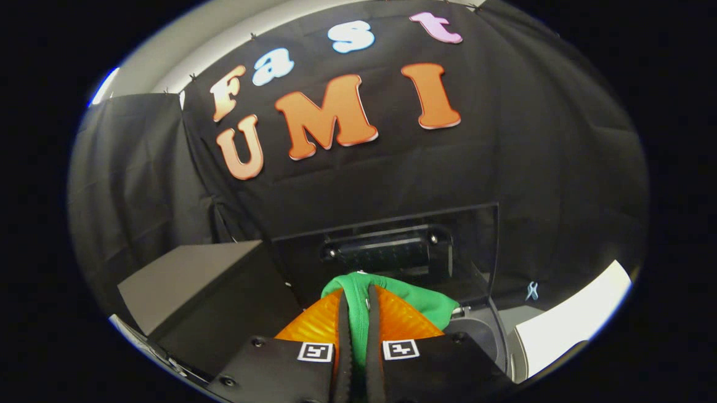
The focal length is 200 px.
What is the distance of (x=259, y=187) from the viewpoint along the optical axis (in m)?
0.890

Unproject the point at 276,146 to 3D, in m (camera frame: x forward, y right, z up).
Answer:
(0.796, -0.362, 0.282)

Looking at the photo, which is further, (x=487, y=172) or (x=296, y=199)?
(x=296, y=199)

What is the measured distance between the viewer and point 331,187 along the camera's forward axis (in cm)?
82.4

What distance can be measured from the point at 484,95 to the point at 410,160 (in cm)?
47.2

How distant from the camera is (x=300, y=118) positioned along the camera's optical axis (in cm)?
73.7

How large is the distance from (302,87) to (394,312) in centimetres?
90.8

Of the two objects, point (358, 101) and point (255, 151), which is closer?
point (358, 101)

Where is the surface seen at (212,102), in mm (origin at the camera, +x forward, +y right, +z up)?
(753, -848, 662)

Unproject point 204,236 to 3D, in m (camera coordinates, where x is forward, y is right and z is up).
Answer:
(0.835, -0.859, -0.222)

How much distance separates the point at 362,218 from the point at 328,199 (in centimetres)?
17.3

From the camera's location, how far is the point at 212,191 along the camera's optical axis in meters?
0.919

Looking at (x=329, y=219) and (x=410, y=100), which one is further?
(x=329, y=219)

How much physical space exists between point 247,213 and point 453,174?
104.8cm

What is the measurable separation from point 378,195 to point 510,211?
611mm

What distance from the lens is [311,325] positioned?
3.28 inches

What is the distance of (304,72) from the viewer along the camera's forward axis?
663 millimetres

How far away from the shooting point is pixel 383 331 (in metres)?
0.078

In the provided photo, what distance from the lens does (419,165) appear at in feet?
2.377

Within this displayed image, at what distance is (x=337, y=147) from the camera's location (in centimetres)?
76.0

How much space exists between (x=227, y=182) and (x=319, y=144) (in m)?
0.601
